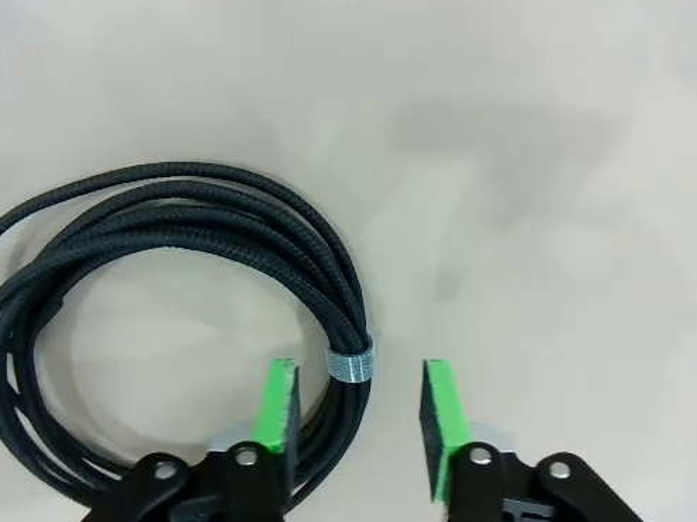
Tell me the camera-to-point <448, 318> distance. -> 7.1 inches
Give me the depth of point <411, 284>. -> 6.9 inches
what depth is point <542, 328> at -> 7.5 inches
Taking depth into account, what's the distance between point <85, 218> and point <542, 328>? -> 6.7 inches
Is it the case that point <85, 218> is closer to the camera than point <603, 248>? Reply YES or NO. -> YES
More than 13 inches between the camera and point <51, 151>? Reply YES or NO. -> NO
